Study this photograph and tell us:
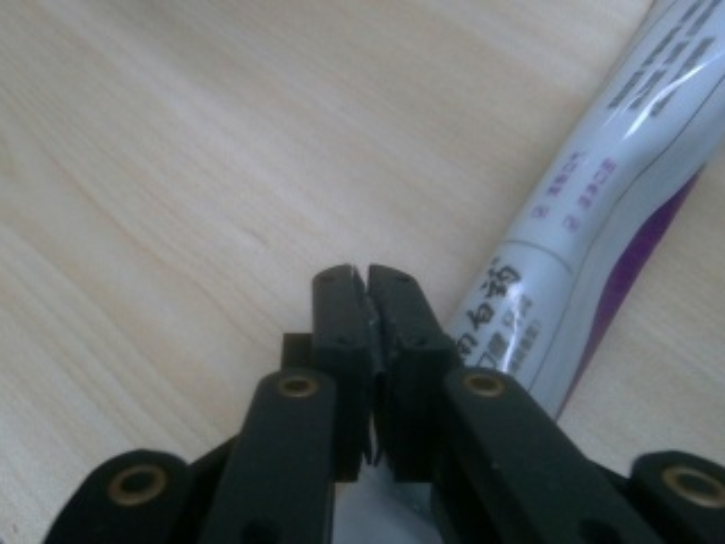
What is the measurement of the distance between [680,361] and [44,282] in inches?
6.67

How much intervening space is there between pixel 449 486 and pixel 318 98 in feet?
0.39

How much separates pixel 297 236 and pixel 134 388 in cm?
5.9

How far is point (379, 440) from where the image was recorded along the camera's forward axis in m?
0.08

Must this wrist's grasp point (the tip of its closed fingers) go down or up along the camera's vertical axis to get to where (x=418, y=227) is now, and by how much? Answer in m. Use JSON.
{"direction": "up", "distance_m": 0.019}

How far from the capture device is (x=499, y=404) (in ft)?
0.22

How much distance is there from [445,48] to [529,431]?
13.1 centimetres

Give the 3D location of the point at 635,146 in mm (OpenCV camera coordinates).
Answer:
(66, -31, 126)

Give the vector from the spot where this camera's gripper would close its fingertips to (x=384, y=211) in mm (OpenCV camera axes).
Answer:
(8, -23, 27)

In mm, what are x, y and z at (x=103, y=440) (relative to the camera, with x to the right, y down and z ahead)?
(-65, 43, 118)

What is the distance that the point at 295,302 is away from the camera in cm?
13.1

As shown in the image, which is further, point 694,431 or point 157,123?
point 157,123

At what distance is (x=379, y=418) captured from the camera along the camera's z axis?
8.2 cm

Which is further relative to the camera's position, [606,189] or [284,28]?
[284,28]

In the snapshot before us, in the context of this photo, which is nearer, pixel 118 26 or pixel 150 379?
pixel 150 379

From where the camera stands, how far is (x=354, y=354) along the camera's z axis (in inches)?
2.97

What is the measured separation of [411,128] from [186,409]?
101 mm

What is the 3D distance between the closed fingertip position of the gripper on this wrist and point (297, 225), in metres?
0.04

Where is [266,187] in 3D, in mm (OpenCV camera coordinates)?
(-28, -25, 141)

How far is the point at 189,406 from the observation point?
0.12 meters

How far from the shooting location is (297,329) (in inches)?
5.04

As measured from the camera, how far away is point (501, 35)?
6.30 inches

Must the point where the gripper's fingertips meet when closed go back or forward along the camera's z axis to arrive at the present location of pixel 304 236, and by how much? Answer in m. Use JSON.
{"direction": "forward", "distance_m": 0.024}

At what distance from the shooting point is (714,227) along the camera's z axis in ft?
0.46

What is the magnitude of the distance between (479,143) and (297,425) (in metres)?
0.11
